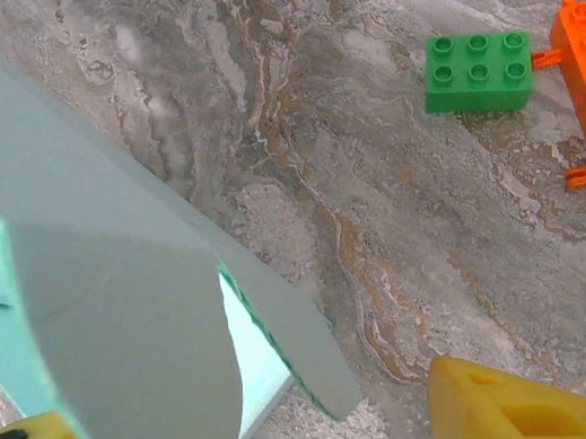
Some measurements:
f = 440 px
Operator: What's the z-distance of the green brick at (478,71) from the camera?
Robot: Approximately 0.201 metres
Operator: how far is it the spot at (584,204) to the green brick at (478,71)
Robot: Approximately 0.078 metres
Operator: The spot at (320,182): more than 0.11 metres from the lens or not? True or false?
Robot: True
Operator: Say how far the spot at (559,405) is from the spot at (381,347).
Robot: Approximately 0.133 metres
Operator: Now find how far the spot at (320,182) is from the spot at (426,119).
Robot: Approximately 0.064 metres
Operator: Determine whether the spot at (426,119) or the spot at (584,204) is closer to the camera.
Robot: The spot at (584,204)
